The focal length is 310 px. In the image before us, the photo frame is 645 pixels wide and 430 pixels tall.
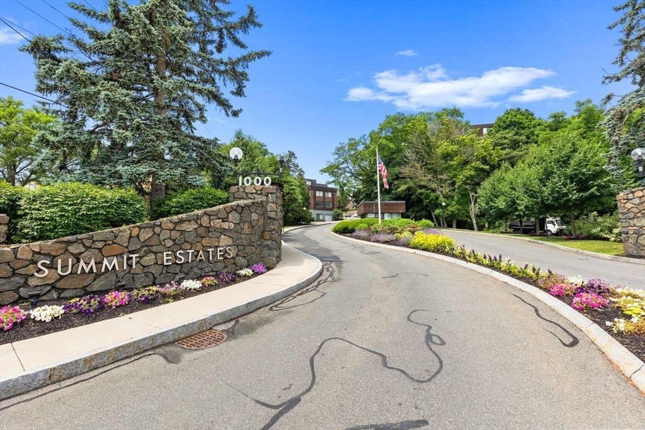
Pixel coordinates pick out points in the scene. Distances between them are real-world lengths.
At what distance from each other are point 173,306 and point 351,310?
313 centimetres

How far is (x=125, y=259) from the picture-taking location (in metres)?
6.05

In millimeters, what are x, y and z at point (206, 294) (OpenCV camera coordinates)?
(-2327, 1602, 6293)

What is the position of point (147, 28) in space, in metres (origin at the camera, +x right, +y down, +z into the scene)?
(-5.37, -5.75, 9.66)

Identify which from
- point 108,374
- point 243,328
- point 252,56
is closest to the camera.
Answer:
point 108,374

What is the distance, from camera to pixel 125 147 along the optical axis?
1009 cm

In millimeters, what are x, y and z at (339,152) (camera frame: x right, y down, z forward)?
(2949, -11130, 55531)

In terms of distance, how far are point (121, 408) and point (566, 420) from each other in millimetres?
3810

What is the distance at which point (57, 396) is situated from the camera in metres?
3.09

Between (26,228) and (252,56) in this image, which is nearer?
(26,228)

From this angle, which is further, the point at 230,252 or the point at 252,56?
the point at 252,56

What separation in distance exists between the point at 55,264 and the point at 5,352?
1946 mm

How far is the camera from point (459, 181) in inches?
1400

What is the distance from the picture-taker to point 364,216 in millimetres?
41219

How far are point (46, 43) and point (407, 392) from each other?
13817 mm

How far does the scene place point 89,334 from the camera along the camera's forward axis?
13.9ft

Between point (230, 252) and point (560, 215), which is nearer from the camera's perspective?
point (230, 252)

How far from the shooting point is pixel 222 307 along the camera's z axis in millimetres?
5375

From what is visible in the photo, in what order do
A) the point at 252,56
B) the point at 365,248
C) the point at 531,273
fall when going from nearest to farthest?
the point at 531,273, the point at 252,56, the point at 365,248

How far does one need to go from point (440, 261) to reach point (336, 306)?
264 inches

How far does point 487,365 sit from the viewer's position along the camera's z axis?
349 cm

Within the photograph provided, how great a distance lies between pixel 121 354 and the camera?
3.86m

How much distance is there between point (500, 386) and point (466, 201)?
1483 inches
